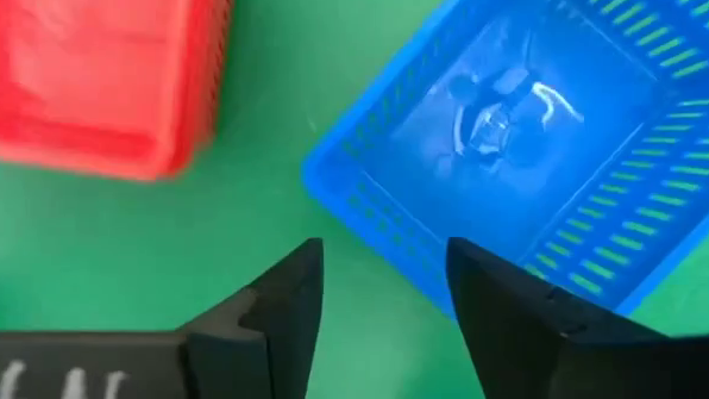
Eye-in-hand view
So is the red basket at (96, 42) left of the fingers, or right of them? Answer in a sentence.
=> The lateral correction needed for the red basket is to the left.
What is the remaining forward travel for the fingers to reach the red basket? Answer in a sentence.
=> Along the tool axis, the red basket sits beyond the tool tip by 0.098m.
